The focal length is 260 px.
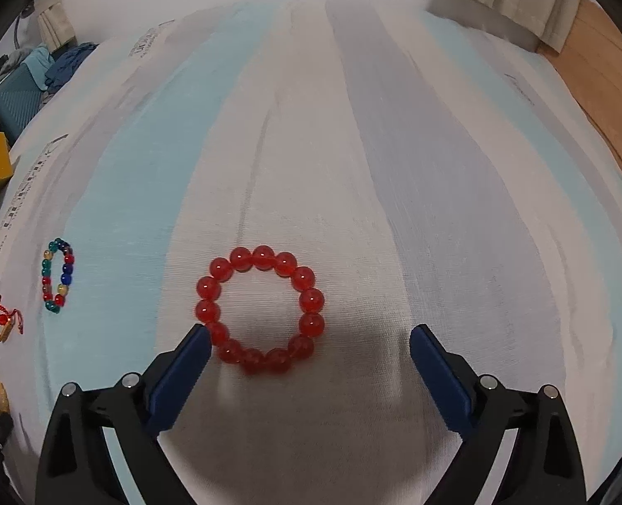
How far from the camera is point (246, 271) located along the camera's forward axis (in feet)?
0.482

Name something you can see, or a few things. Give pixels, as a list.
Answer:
- red bead bracelet (261, 309)
- curtain (525, 9)

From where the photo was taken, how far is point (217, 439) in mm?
102

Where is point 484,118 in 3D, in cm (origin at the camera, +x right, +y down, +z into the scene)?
(24.2, -19.0, 25.8)

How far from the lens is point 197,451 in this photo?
0.097 meters

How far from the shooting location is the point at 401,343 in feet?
0.423

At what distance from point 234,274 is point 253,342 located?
42 millimetres

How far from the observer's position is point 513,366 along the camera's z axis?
0.118 metres

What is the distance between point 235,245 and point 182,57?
1.561ft

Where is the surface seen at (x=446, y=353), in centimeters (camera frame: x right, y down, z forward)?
(5.2, 3.9, 8.3)

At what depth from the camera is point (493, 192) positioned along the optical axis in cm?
18.7

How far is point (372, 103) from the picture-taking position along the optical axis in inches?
9.67

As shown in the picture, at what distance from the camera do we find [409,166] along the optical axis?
194 millimetres

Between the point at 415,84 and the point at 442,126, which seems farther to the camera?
the point at 415,84

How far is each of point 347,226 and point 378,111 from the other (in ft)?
0.532

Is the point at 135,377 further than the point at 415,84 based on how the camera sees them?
No

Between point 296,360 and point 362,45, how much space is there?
20.06 inches

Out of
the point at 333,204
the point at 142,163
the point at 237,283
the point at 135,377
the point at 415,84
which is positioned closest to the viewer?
the point at 135,377
